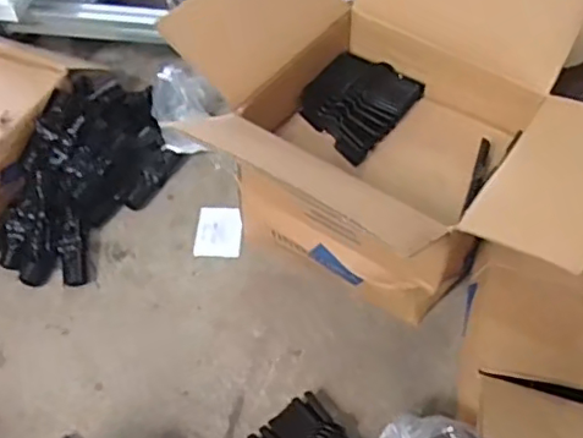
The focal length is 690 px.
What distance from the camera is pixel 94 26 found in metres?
1.213

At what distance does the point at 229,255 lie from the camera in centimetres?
102.3

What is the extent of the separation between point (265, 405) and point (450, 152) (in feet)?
1.363

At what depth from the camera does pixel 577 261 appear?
26.55 inches

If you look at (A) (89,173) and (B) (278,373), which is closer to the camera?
(B) (278,373)

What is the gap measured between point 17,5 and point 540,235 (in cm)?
90.3

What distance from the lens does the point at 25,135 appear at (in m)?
1.038

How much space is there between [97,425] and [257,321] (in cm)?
24.0

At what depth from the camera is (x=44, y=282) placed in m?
0.996

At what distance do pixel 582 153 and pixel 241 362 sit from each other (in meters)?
0.499

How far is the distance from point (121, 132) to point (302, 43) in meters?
0.345

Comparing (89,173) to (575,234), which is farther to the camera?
(89,173)

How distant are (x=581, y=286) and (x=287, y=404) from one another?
0.390 metres

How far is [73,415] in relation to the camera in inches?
34.30

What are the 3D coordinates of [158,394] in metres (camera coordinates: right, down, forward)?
(-0.169, 0.225, 0.889)

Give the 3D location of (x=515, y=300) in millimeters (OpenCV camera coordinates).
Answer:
(270, 98, 808)

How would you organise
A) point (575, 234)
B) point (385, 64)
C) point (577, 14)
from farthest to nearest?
1. point (385, 64)
2. point (577, 14)
3. point (575, 234)

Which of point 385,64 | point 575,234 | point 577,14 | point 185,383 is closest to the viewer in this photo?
point 575,234

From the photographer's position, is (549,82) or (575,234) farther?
(549,82)

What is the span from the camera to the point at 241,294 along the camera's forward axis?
0.981 metres

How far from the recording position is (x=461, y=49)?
909 millimetres

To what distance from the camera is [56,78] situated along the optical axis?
1095 millimetres

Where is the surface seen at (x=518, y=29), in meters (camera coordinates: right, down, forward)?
(0.282, -0.233, 0.842)
